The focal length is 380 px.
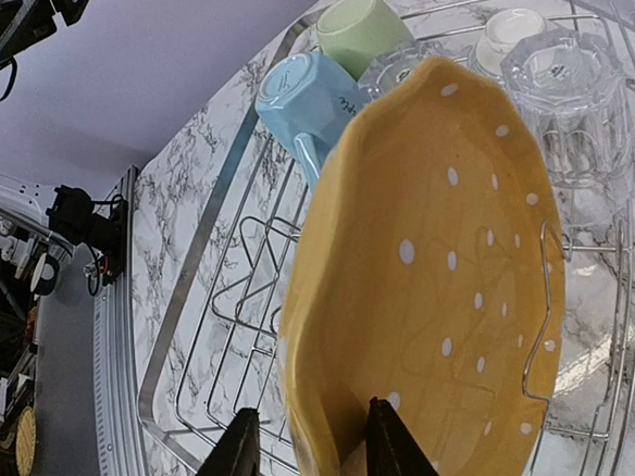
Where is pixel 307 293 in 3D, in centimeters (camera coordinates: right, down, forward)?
(-0.2, 1.0, 7.0)

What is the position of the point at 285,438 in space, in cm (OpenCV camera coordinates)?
(-2.6, 16.9, 28.5)

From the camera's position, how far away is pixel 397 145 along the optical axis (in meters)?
0.104

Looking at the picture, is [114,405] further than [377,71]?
Yes

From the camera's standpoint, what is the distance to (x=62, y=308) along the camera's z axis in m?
0.735

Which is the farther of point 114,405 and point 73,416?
point 73,416

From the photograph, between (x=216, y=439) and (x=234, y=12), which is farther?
(x=234, y=12)

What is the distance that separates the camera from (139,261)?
0.568 metres

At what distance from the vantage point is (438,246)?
12.0 cm

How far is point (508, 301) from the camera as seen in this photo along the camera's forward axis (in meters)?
0.158

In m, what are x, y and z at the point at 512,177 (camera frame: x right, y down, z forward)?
(0.090, -0.027, 0.155)

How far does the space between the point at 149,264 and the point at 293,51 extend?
1.355 ft

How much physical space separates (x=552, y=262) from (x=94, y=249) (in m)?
0.779

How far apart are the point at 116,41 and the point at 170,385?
0.620 metres

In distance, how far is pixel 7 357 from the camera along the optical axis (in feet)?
7.572

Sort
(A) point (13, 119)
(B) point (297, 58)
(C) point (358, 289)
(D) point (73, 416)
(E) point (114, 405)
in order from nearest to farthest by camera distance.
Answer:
1. (C) point (358, 289)
2. (B) point (297, 58)
3. (E) point (114, 405)
4. (D) point (73, 416)
5. (A) point (13, 119)

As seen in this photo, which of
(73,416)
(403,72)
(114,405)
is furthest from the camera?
(73,416)

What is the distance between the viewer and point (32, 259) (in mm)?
1187

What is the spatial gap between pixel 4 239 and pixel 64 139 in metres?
0.825

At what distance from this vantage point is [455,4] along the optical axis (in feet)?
1.269

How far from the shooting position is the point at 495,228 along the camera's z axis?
0.149 meters

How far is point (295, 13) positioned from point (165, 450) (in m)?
0.763

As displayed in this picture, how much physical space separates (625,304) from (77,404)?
74.4 cm
